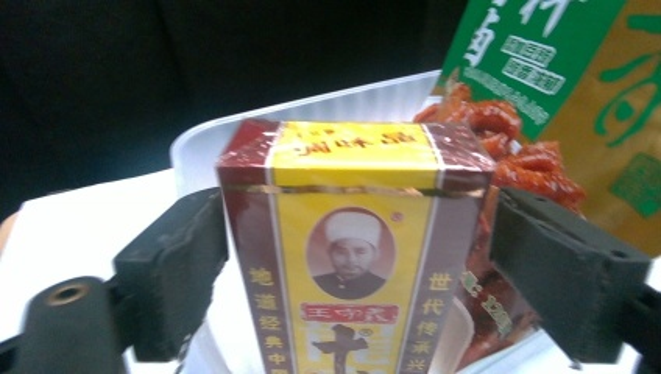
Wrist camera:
Operator: Tell me the distance from the camera to the red snack packet at (532,165).
Robot: 12cm
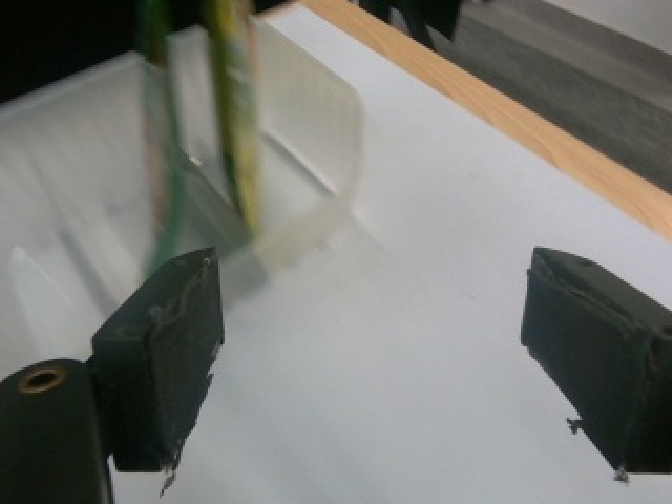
Operator: Tell me the distance from the camera to the tub at (26,253).
Robot: 31cm
